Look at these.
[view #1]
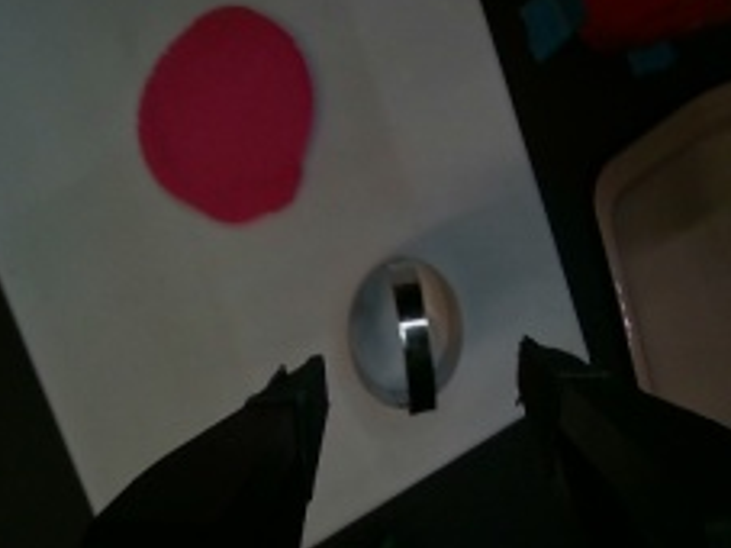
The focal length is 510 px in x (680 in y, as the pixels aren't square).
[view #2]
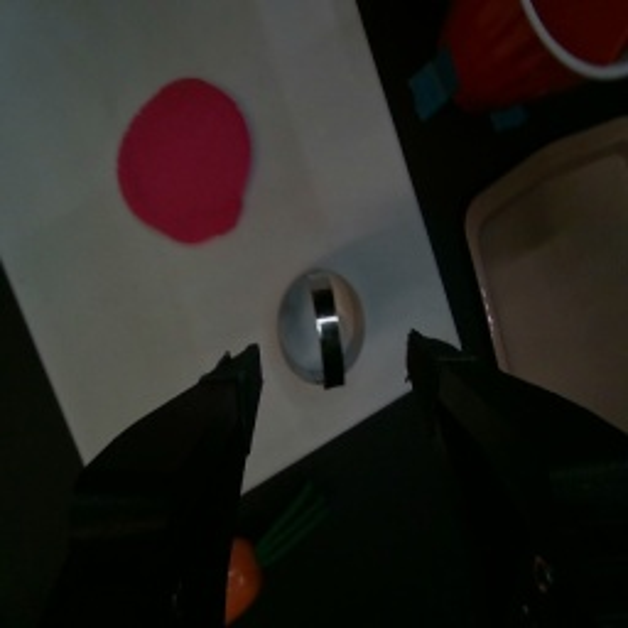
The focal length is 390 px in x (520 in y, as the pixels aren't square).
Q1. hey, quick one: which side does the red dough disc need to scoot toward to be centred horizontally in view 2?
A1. Right

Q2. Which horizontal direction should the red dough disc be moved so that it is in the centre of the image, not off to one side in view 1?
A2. Right

